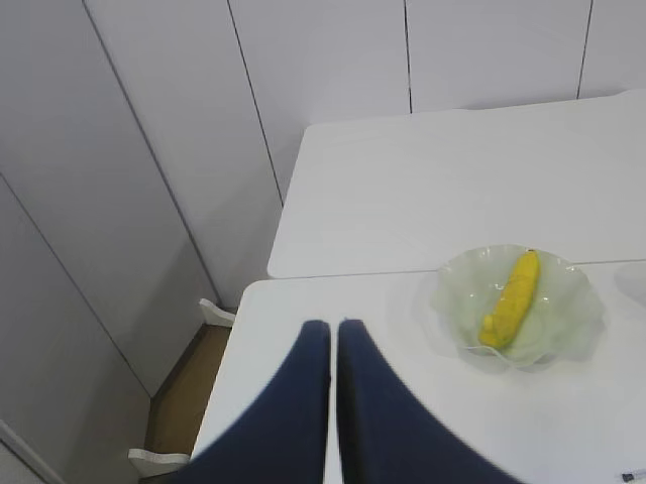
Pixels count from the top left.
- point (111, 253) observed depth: 130.7 centimeters
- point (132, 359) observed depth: 140.4 centimeters
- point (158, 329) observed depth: 150.7 centimeters
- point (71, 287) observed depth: 118.7 centimeters
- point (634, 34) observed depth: 111.0 centimeters
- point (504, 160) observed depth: 104.1 centimeters
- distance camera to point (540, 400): 61.1 centimeters
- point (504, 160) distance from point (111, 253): 99.1 centimeters
